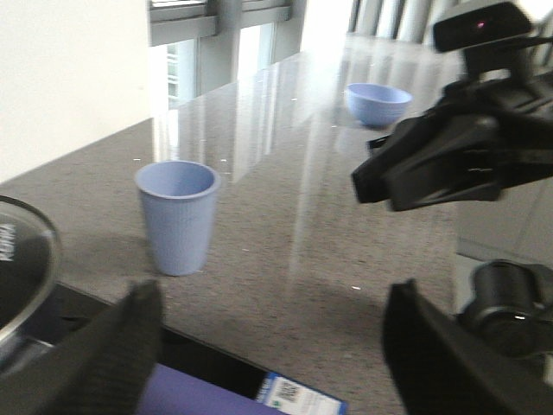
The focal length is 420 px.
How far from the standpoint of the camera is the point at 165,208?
41.6 centimetres

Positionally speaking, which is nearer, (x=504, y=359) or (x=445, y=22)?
(x=504, y=359)

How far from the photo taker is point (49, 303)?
219mm

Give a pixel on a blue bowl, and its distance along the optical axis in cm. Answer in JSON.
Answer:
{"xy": [378, 103], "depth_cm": 93.2}

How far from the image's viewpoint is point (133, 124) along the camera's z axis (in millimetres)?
826

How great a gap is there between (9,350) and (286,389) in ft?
0.751

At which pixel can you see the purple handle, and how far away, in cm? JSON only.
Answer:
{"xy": [200, 400], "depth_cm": 26.5}

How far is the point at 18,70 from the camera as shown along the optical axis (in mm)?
558

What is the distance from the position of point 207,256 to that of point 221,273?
35mm

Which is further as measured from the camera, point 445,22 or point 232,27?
point 232,27

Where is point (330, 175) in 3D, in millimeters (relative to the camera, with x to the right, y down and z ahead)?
(94, -27, 743)

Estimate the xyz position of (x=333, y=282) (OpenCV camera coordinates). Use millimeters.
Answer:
(65, 106, 494)

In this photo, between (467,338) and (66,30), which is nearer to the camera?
(467,338)

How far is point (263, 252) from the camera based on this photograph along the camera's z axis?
0.526m

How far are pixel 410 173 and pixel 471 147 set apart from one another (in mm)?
43

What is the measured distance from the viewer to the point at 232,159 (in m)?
0.750

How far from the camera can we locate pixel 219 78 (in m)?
1.836

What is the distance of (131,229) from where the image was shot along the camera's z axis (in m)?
0.538

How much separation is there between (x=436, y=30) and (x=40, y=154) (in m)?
0.572
